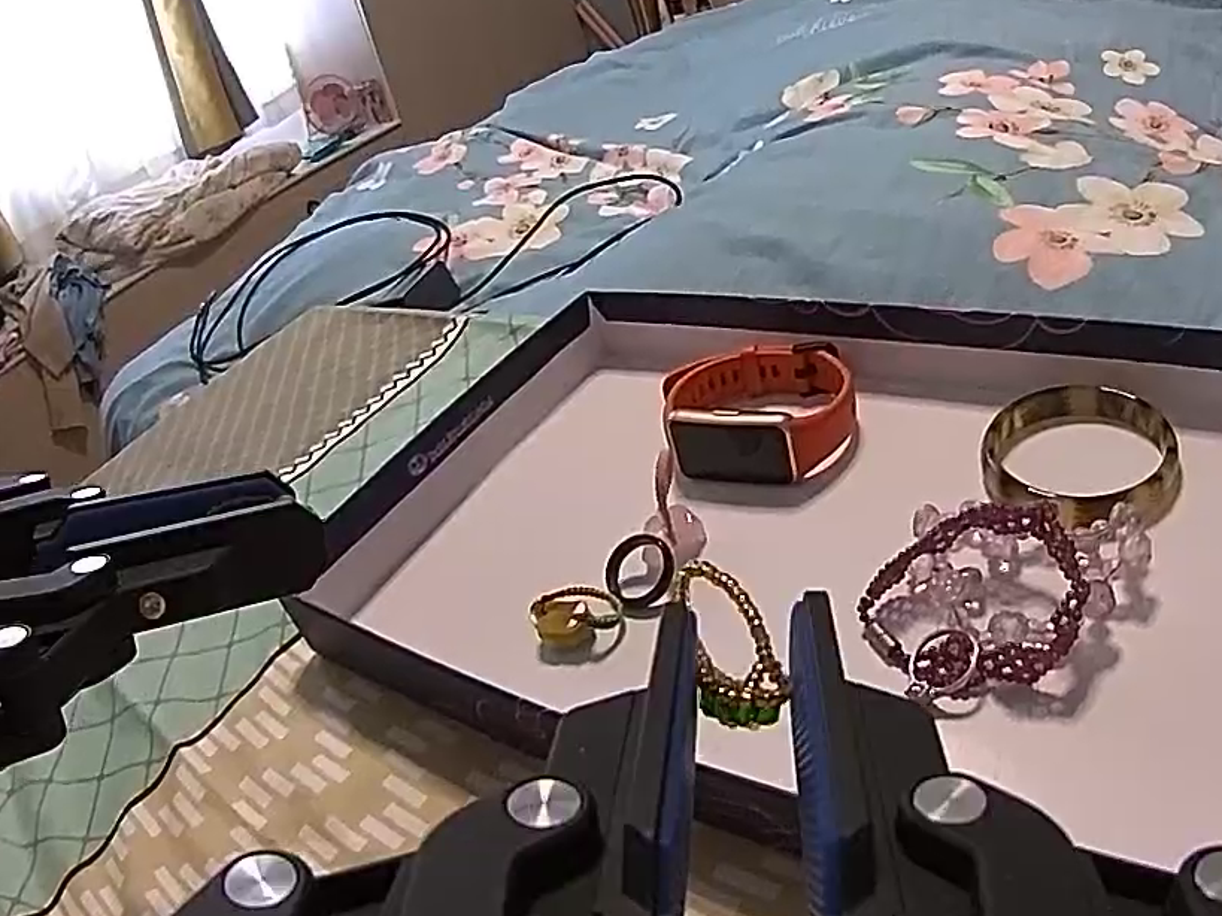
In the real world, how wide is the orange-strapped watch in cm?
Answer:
6.1 cm
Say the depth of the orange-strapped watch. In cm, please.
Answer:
Looks like 28.3 cm.
